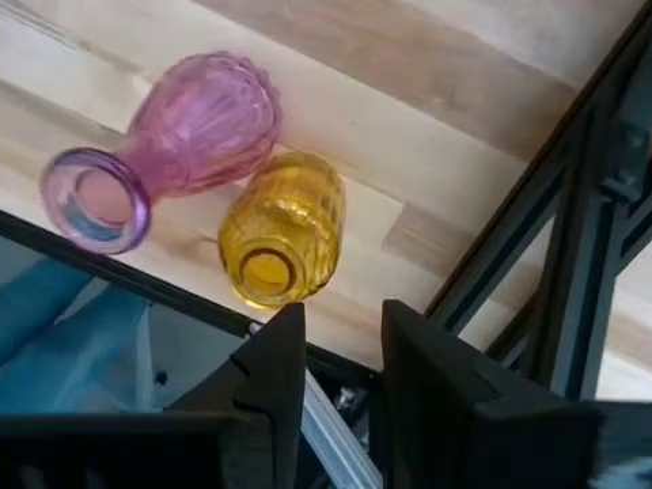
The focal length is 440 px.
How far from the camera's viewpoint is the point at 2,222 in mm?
310

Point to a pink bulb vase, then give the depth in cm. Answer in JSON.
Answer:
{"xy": [174, 141], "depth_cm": 17.2}

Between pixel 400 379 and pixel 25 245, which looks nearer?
pixel 400 379

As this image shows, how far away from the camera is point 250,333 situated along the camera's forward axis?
33.6 cm

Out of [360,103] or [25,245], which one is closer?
[360,103]

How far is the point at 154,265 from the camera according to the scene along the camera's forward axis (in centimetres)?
31.6

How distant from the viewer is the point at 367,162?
0.267m

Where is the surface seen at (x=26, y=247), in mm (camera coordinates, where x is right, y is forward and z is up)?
(-226, 318, -3)

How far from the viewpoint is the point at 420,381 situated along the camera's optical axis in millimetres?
78

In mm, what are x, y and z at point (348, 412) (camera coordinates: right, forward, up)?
(16, 333, -126)

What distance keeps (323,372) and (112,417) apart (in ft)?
1.035

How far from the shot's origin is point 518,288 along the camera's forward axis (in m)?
0.293

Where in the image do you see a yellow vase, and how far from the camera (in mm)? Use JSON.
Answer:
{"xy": [281, 235], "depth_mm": 196}

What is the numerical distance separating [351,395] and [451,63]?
241 mm

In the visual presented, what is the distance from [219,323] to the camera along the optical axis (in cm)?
32.9

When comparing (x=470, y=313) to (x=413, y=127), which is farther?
(x=470, y=313)

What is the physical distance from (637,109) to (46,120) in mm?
325

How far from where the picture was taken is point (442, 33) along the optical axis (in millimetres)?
231

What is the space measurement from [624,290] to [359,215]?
175mm
